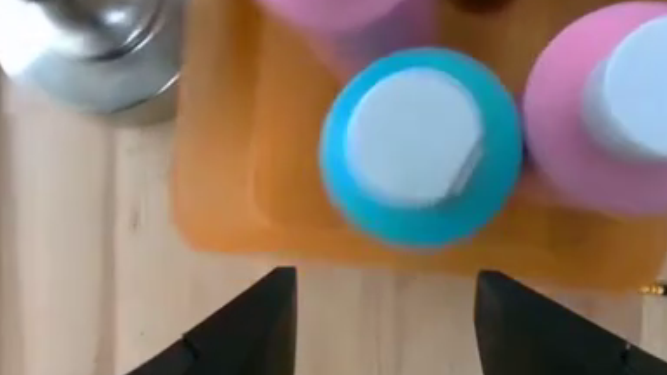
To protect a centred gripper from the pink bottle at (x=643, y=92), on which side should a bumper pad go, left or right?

Right.

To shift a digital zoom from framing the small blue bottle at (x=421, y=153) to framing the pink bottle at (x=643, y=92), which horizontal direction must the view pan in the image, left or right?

Right.

